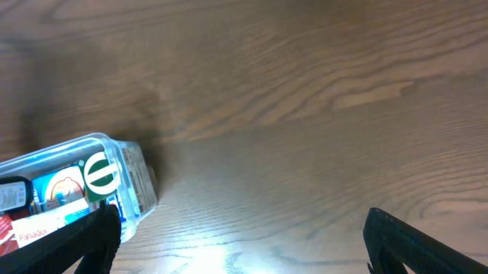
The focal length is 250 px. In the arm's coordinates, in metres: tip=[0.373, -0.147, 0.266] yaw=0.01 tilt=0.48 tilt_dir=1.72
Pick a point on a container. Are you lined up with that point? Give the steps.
Container: pixel (133, 197)
Spot straight below the gripper: (255, 167)
Gap right in the picture ≈ -0.150 m
Gap up in the picture ≈ -0.033 m
Picture right, in the arm's axes = (cos(yaw), sin(yaw)) = (cos(0.01), sin(0.01)) = (1.000, 0.010)
Picture up, in the arm's axes = (-sin(yaw), cos(yaw)) = (-0.010, 1.000)
Move = gap right * picture right + gap up * picture up = -0.150 * (1.000, 0.010) + (-0.033) * (-0.010, 1.000) = (-0.150, -0.035) m
Goal = tip + move = (0.373, -0.147) + (-0.150, -0.035) = (0.223, -0.182) m
Length of the move = sqrt((-0.150)^2 + (-0.035)^2) = 0.154 m
Lined up (within 0.02 m)? 0.154 >= 0.02, so no
